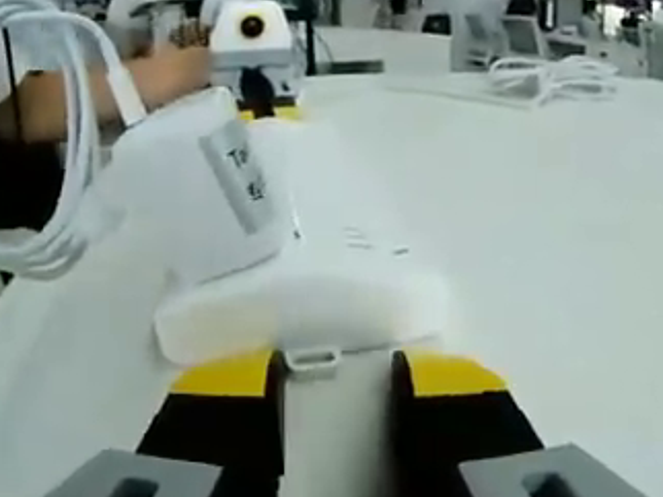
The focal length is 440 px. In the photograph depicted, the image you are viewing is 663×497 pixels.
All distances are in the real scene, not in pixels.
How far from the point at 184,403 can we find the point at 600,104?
0.651 metres

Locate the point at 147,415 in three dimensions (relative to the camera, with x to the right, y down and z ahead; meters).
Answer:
(-0.057, 0.055, 0.122)

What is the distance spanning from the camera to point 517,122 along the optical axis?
1.392ft

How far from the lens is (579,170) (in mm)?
293

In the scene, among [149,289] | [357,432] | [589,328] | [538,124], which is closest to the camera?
[357,432]

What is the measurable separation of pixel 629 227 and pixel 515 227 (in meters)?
0.073

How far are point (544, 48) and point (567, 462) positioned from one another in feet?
10.704

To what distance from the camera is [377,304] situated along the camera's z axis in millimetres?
133

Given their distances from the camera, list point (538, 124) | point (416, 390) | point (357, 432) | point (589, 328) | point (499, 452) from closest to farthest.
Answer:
1. point (499, 452)
2. point (416, 390)
3. point (357, 432)
4. point (589, 328)
5. point (538, 124)

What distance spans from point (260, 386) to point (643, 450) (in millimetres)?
111

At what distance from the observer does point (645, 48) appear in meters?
1.522

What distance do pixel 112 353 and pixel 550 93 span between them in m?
0.640

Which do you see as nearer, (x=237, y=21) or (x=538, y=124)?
(x=237, y=21)

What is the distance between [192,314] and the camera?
0.128 meters

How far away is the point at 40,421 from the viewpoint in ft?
0.373

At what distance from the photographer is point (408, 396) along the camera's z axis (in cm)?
9.8

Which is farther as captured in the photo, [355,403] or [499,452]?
[355,403]

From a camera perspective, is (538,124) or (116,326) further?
(538,124)

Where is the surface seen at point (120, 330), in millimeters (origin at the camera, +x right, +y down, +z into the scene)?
(-83, 36, 158)

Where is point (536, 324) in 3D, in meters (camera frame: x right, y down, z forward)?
(0.077, 0.032, 0.154)

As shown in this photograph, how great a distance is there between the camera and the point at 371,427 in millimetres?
121

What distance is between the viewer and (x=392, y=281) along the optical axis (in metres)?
0.132

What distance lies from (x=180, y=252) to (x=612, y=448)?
0.458ft
